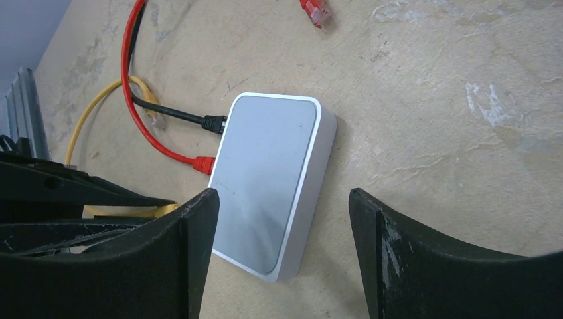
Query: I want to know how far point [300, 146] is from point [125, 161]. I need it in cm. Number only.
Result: 22.3
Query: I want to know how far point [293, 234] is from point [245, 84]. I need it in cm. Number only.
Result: 12.4
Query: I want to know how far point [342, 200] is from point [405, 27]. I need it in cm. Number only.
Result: 10.4
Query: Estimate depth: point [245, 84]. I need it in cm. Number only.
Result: 22.2
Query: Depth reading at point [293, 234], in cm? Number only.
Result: 15.5
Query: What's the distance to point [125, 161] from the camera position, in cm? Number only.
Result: 29.7
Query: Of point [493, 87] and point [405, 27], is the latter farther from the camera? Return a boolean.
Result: true
